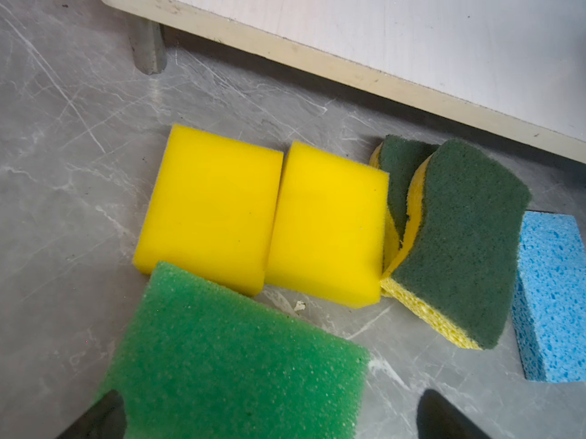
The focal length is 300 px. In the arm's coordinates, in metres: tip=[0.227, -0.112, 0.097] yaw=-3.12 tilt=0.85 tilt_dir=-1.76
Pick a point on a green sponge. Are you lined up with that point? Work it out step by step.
Green sponge: at (239, 386)
Spot straight below the gripper: (245, 395)
Offset right in the picture ≈ -0.003 m
Offset up in the picture ≈ 0.003 m
Picture right, in the arm's axes = (cos(yaw), sin(yaw)) = (cos(-3.12), sin(-3.12)) = (-1.000, -0.022)
Picture up, in the arm's axes = (-sin(yaw), cos(yaw)) = (0.022, -1.000)
Move = offset right * picture right + offset up * picture up = -0.003 * (-1.000, -0.022) + 0.003 * (0.022, -1.000) = (0.003, -0.003) m
Target = tip + move = (0.227, -0.112) + (0.003, -0.003) = (0.230, -0.115) m
Distance to move = sqrt(0.003^2 + (-0.003)^2) = 0.004 m
Lined up (within 0.02 m)? 0.004 < 0.02, so yes
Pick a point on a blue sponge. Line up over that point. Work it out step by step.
Blue sponge: at (568, 347)
Spot straight below the gripper: (245, 395)
Offset right in the picture ≈ 0.238 m
Offset up in the picture ≈ 0.020 m
Picture right, in the arm's axes = (cos(yaw), sin(yaw)) = (cos(-3.12), sin(-3.12)) = (-1.000, -0.022)
Picture up, in the arm's axes = (-sin(yaw), cos(yaw)) = (0.022, -1.000)
Move = offset right * picture right + offset up * picture up = 0.238 * (-1.000, -0.022) + 0.020 * (0.022, -1.000) = (-0.238, -0.025) m
Target = tip + move = (0.227, -0.112) + (-0.238, -0.025) = (-0.011, -0.137) m
Distance to move = sqrt((-0.238)^2 + (-0.025)^2) = 0.239 m
Lined up to begin with (within 0.02 m)? 0.239 >= 0.02, so no
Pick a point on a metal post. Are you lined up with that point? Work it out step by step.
Metal post: at (143, 31)
Spot straight below the gripper: (245, 395)
Offset right in the picture ≈ -0.071 m
Offset up in the picture ≈ 0.200 m
Picture right, in the arm's axes = (cos(yaw), sin(yaw)) = (cos(-3.12), sin(-3.12)) = (-1.000, -0.022)
Picture up, in the arm's axes = (-sin(yaw), cos(yaw)) = (0.022, -1.000)
Move = offset right * picture right + offset up * picture up = -0.071 * (-1.000, -0.022) + 0.200 * (0.022, -1.000) = (0.075, -0.198) m
Target = tip + move = (0.227, -0.112) + (0.075, -0.198) = (0.302, -0.310) m
Distance to move = sqrt(0.075^2 + (-0.198)^2) = 0.212 m
Lined up (within 0.02 m)? 0.212 >= 0.02, so no
